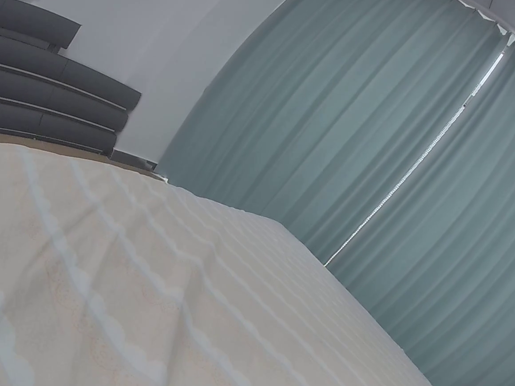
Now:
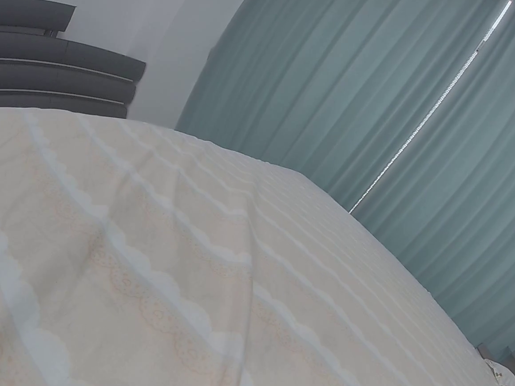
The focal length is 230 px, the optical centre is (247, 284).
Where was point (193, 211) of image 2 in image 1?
[116, 293]
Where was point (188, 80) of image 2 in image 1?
[181, 116]
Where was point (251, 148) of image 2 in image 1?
[234, 191]
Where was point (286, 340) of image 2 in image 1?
out of view
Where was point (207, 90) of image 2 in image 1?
[197, 128]
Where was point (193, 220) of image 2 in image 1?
[111, 308]
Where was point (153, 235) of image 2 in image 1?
[50, 336]
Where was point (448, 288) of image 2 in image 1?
[422, 342]
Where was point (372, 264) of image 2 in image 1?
[340, 332]
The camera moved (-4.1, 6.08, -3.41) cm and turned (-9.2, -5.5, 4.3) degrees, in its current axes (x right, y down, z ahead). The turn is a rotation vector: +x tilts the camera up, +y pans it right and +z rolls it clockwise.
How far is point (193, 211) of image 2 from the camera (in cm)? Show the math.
Same point in image 1: (116, 293)
Lens distortion: too large to triangulate
Estimated depth: about 23.0 cm
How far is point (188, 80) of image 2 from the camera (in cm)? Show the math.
Same point in image 1: (181, 116)
Lens distortion: too large to triangulate
Estimated depth: about 148.4 cm
